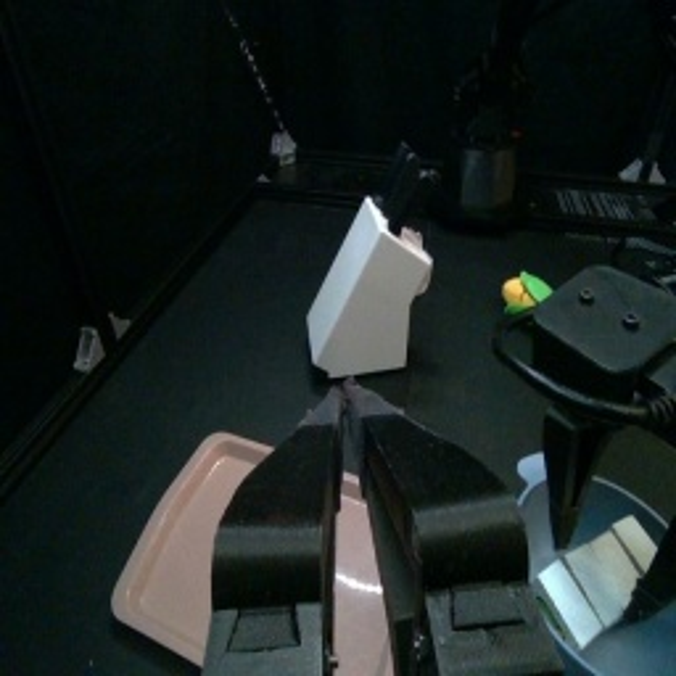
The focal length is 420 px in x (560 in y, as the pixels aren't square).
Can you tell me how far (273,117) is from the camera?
964 millimetres

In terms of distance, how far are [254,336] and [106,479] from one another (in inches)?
8.83

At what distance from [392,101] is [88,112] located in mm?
635

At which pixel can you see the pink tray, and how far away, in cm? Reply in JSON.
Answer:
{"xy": [199, 529], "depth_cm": 38.9}

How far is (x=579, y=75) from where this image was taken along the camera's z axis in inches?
33.32

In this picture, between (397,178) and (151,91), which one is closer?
(397,178)

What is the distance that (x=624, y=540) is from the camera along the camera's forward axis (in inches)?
12.44

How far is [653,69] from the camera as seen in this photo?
0.820m

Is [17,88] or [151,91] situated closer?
[17,88]

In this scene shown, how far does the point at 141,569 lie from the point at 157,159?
0.507m

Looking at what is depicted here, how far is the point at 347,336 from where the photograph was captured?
48.5 centimetres

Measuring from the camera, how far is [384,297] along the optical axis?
0.469 metres

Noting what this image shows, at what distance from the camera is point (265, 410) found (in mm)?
492

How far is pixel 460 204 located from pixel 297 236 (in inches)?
11.69

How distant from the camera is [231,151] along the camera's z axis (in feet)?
2.802

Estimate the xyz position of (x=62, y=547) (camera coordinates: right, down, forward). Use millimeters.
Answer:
(-261, 146, 385)

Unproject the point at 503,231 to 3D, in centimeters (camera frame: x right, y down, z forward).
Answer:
(29.2, -14.7, 73.6)
